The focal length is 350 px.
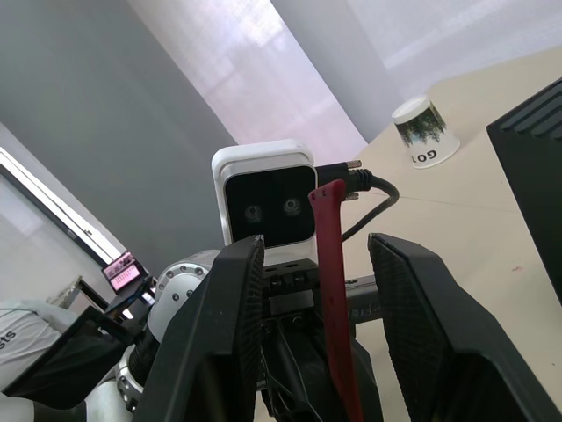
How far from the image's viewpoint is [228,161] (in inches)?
5.78

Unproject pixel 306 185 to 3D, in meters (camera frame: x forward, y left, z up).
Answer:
(0.152, -0.011, 0.011)

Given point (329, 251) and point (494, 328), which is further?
point (329, 251)

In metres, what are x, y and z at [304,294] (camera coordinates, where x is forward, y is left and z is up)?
(0.151, -0.010, -0.037)

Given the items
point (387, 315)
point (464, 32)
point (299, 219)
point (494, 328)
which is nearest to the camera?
point (494, 328)

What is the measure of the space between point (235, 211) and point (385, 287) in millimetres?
79

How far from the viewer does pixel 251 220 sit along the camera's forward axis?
15.1 cm

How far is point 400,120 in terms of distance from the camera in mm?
518

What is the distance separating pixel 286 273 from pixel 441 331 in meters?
0.099

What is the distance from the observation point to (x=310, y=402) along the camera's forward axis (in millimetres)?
90

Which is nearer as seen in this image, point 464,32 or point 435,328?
point 435,328

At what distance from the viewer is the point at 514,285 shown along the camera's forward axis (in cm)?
28.4

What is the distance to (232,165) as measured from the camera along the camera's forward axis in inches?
5.75

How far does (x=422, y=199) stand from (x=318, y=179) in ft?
1.152

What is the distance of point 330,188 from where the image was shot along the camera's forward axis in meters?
0.093

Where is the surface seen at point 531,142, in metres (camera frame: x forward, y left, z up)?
(0.151, -0.111, 0.030)

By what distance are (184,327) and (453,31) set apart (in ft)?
3.270

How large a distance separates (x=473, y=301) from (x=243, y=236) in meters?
0.103

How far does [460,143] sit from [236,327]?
54.9cm

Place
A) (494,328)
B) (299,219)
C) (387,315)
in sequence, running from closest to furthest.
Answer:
1. (494,328)
2. (387,315)
3. (299,219)

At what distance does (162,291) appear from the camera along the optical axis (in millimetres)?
243

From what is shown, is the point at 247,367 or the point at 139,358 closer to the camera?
the point at 247,367

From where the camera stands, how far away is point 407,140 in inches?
20.45
